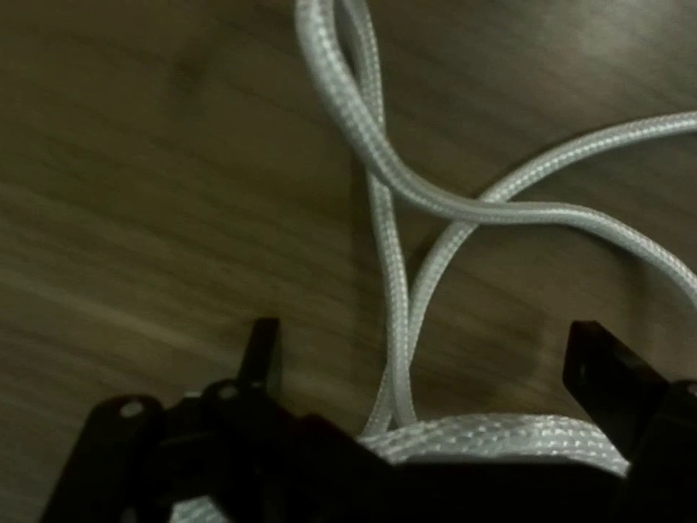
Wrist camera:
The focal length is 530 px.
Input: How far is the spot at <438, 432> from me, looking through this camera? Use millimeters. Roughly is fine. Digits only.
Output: 160
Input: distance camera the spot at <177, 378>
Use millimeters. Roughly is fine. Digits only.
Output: 158
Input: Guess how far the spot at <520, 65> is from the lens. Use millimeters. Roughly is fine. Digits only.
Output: 147
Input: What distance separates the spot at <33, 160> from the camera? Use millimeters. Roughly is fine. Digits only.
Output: 134
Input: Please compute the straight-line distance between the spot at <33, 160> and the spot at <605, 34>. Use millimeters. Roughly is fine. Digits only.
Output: 155
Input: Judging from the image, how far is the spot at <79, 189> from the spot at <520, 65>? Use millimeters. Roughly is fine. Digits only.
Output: 123
